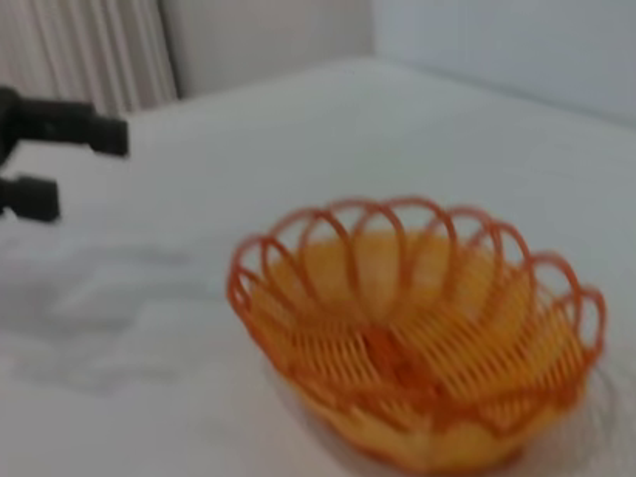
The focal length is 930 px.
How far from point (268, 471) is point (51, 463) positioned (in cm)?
8.4

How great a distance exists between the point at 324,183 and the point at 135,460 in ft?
0.870

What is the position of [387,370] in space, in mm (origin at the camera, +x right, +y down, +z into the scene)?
(26, 50, 354)

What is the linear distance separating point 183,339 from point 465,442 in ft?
0.566

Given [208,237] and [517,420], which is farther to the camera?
[208,237]

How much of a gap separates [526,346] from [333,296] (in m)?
0.085

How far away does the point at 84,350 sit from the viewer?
42.9 centimetres

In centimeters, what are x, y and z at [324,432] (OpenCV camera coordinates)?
(0.2, 7.3, 35.0)

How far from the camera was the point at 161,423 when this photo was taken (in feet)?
1.210

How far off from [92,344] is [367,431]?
0.179 meters

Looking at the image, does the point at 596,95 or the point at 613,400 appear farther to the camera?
the point at 596,95

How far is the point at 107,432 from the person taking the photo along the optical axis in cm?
36.7

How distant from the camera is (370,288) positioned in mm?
393

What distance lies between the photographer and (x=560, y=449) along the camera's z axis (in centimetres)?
32.7

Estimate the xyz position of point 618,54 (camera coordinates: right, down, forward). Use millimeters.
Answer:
(186, -113, 590)

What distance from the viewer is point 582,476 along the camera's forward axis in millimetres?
313

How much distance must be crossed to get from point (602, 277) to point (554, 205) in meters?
0.086

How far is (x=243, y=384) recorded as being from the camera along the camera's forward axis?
38.8cm

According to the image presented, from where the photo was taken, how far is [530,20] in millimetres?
645

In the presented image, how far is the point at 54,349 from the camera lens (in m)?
0.434

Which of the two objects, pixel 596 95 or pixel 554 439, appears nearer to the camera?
pixel 554 439
